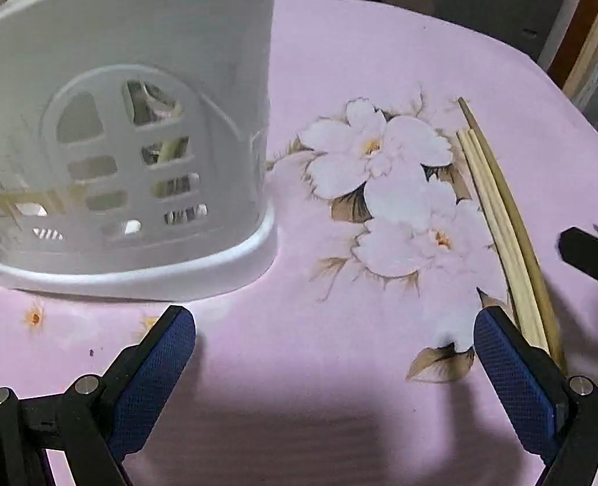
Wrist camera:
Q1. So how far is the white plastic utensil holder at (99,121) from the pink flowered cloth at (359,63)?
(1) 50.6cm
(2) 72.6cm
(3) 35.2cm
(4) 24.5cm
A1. (4) 24.5cm

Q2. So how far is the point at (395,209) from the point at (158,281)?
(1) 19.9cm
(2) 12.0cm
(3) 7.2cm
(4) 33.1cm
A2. (2) 12.0cm

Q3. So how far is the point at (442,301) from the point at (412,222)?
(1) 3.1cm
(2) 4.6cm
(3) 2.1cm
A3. (2) 4.6cm

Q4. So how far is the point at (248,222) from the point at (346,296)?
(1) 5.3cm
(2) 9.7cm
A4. (1) 5.3cm

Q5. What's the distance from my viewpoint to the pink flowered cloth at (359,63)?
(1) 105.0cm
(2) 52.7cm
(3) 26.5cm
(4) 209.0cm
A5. (3) 26.5cm

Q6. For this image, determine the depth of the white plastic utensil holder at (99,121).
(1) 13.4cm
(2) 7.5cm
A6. (2) 7.5cm

